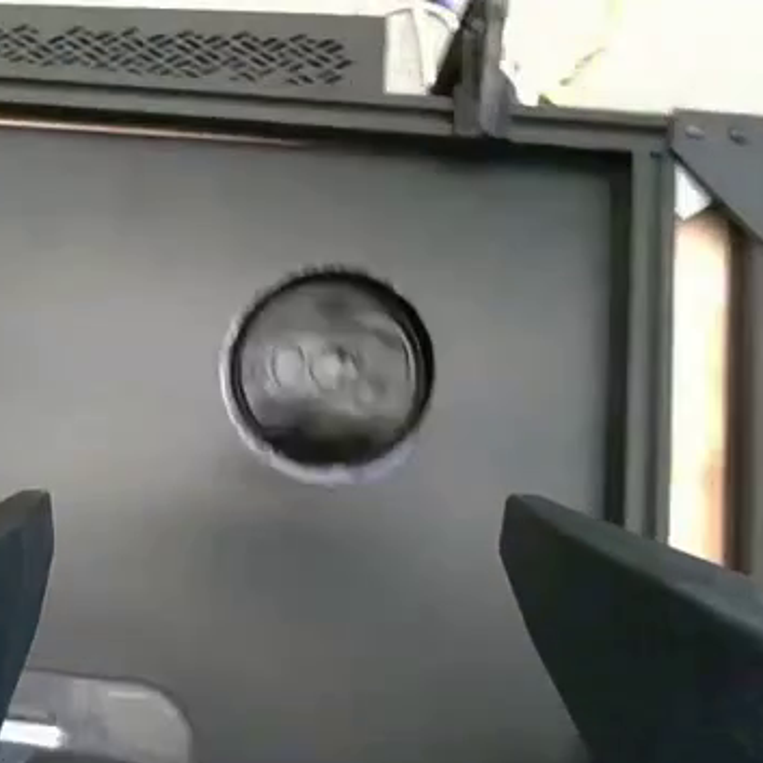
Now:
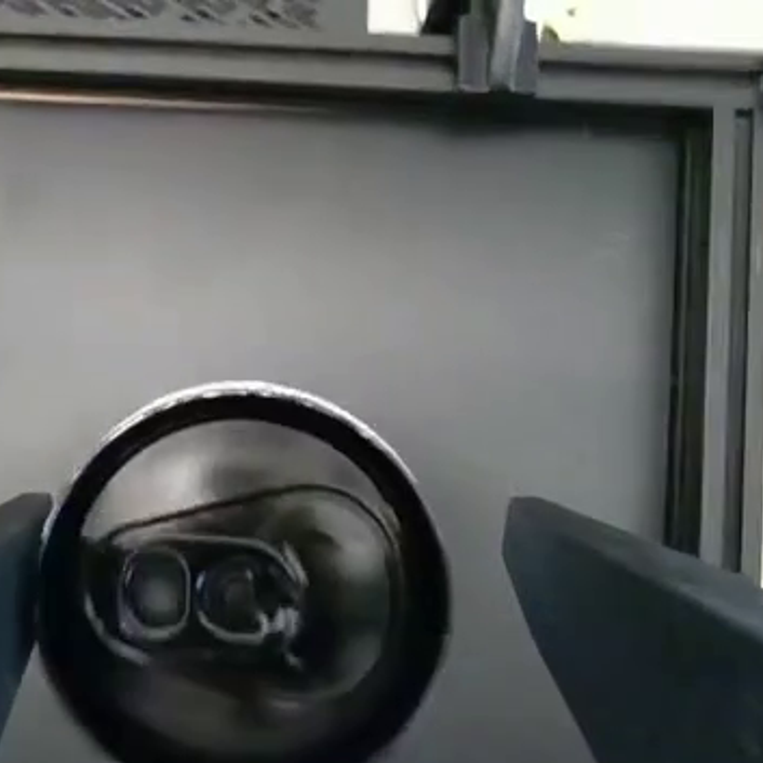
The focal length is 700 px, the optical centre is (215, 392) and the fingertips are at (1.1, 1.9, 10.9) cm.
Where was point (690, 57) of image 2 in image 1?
[616, 115]
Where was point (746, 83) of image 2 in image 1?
[656, 134]
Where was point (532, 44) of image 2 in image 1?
[507, 103]
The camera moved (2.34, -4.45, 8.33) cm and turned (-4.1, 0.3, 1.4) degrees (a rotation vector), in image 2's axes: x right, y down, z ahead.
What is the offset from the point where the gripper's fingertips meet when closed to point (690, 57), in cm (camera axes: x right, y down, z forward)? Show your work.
Match in image 1: (616, 115)
Lens distortion: small
Without the rotation = (616, 115) rotated by (4.1, -0.3, -1.4) degrees = (616, 46)
Shift in x = 616 - 690 = -74 px
Pixels from centre = 616 - 215 = 401 px
Depth = (focal length * move right - pixels from centre * move ahead) / shift = (700 * 2.34 - 401 * 8.33) / (-74) = (1638 - 3340.33) / (-74) = -1702.33 / (-74) = 23.0 cm
Right of the camera ~ 15.8 cm
Down from the camera ~ -11.2 cm
Offset = (right, down, depth) - fingertips = (15.8, -11.2, 23.0) - (1.1, 1.9, 10.9) = (14.7, -13.1, 12.1) cm
Would the fingertips close on that exact spot? no
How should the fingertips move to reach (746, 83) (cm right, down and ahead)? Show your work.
Match in image 1: (656, 134)
Lens distortion: small
Without the rotation = (656, 134) rotated by (4.1, -0.3, -1.4) degrees = (657, 65)
Shift in x = 657 - 746 = -89 px
Pixels from centre = 657 - 215 = 442 px
Depth = (focal length * move right - pixels from centre * move ahead) / shift = (700 * 2.34 - 442 * 8.33) / (-89) = (1638 - 3681.86) / (-89) = -2043.86 / (-89) = 23.0 cm
Right of the camera ~ 17.7 cm
Down from the camera ~ -10.3 cm
Offset = (right, down, depth) - fingertips = (17.7, -10.3, 23.0) - (1.1, 1.9, 10.9) = (16.6, -12.2, 12.1) cm
Would the fingertips close on that exact spot? no
